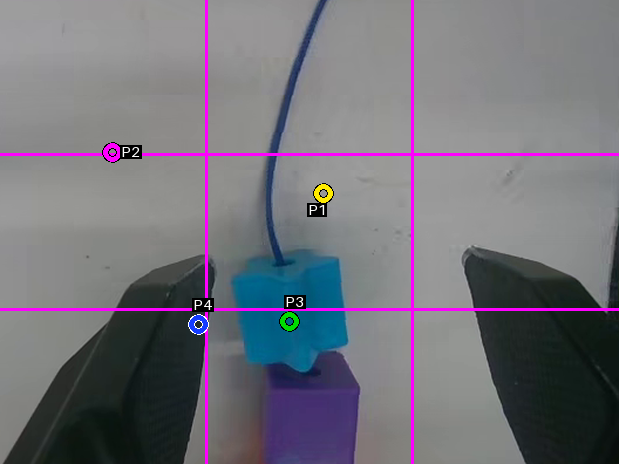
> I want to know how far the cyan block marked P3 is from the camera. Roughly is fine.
~0.13 meters.
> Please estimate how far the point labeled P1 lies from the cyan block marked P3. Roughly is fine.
~0.05 meters.
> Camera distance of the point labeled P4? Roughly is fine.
~0.09 meters.
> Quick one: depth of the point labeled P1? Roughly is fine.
~0.15 meters.
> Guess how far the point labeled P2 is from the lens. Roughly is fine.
~0.14 meters.
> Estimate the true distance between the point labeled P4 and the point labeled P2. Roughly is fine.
~0.07 meters.
